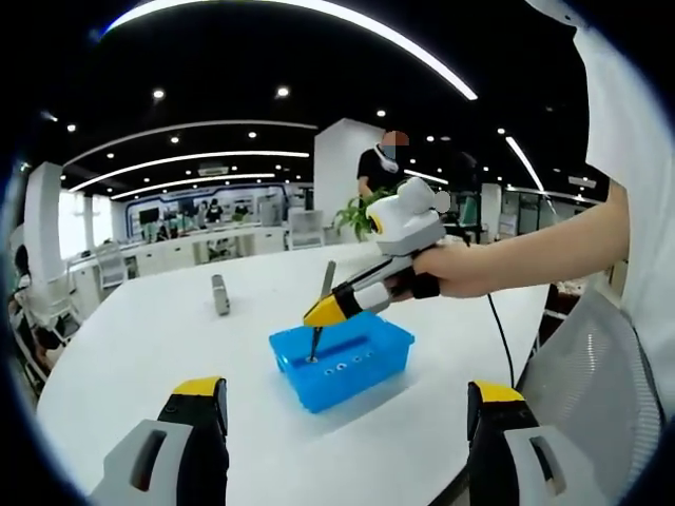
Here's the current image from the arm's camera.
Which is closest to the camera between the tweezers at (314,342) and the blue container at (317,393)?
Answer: blue container
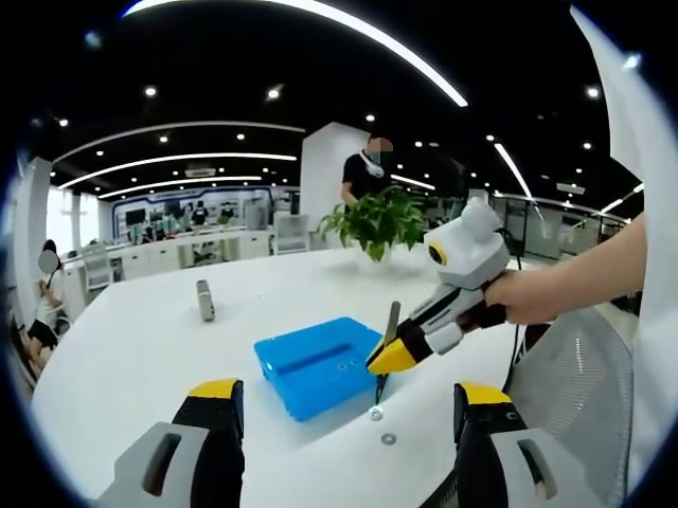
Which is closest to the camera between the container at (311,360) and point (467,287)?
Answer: point (467,287)
